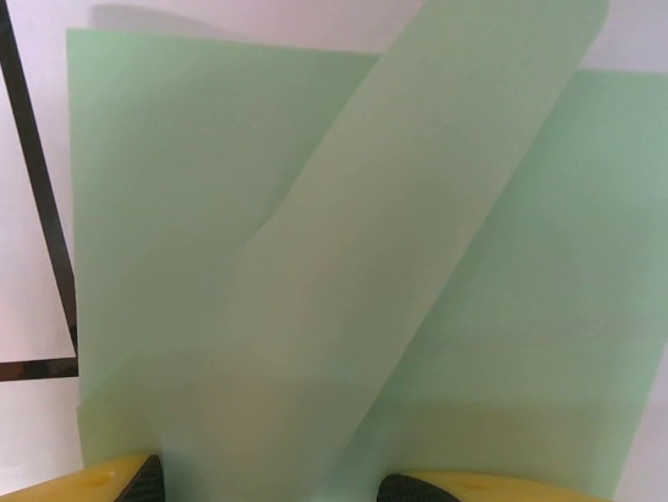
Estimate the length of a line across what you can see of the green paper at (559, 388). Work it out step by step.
True size ≈ 3.4 cm
Edge pixels: (432, 310), (634, 434)
Size in pixels = √((634 - 432)² + (434 - 310)²) = 237 px
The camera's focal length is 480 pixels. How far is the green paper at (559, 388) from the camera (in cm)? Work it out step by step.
Depth = focal length · true size / size in pixels = 480 · 3.4 / 237 = 6.9 cm
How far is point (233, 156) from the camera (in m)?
0.066
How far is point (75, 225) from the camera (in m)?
0.074
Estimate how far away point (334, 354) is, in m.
0.069
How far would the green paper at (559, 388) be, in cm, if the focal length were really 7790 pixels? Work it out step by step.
Depth = focal length · true size / size in pixels = 7790 · 3.4 / 237 = 111.8 cm
